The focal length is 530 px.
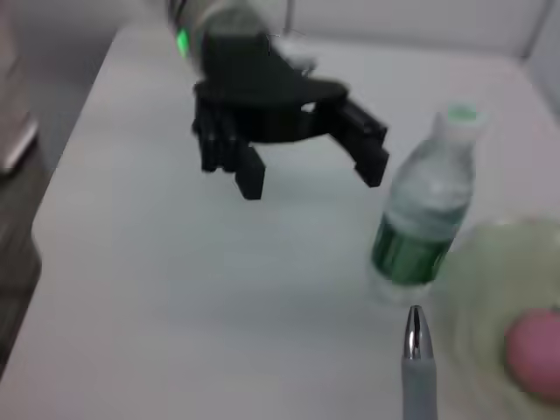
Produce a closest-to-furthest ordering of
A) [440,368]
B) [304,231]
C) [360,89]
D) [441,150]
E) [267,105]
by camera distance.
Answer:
[267,105]
[441,150]
[440,368]
[304,231]
[360,89]

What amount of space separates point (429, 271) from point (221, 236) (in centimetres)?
18.8

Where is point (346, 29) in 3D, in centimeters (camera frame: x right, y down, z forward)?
(8.8, -26.6, 77.8)

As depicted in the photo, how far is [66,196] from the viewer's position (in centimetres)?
51.0

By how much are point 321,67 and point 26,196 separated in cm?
121.2

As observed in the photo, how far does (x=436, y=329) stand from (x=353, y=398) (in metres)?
0.099

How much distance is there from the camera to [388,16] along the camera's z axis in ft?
2.491

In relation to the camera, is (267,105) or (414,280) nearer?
(267,105)

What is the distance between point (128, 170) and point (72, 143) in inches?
2.96

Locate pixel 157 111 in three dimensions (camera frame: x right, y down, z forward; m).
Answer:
(-0.150, -0.116, 0.619)

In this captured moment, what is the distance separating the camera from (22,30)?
76.2 centimetres

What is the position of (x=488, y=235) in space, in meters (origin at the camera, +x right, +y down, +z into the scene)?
(0.173, 0.021, 0.455)

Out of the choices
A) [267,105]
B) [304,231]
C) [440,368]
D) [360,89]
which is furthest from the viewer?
[360,89]

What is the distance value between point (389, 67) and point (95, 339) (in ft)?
1.747

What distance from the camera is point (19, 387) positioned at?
1.235ft

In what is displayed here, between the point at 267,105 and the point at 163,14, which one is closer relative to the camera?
the point at 267,105

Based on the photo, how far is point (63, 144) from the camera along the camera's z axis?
902 millimetres

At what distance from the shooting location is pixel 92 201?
508 mm

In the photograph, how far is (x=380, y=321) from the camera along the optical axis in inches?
17.42

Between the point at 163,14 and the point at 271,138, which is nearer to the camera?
the point at 271,138

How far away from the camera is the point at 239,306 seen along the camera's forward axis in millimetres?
440

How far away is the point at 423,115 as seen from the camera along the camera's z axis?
667 millimetres

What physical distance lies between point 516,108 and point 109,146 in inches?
20.04
